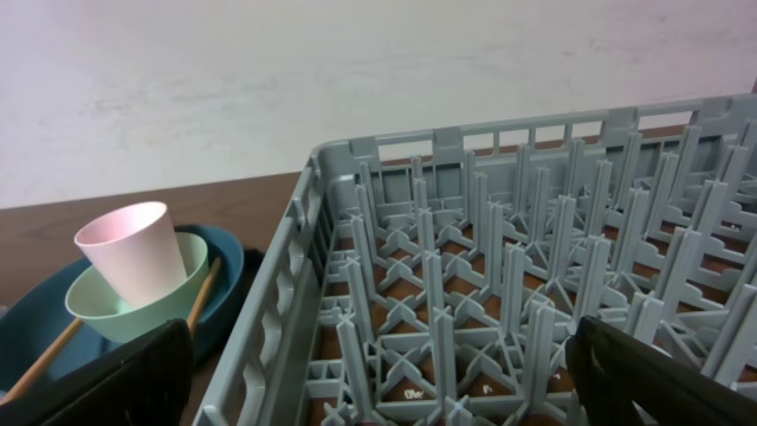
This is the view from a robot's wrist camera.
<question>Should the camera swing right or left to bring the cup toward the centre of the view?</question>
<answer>left</answer>
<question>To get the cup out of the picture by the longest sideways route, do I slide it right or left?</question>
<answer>right</answer>
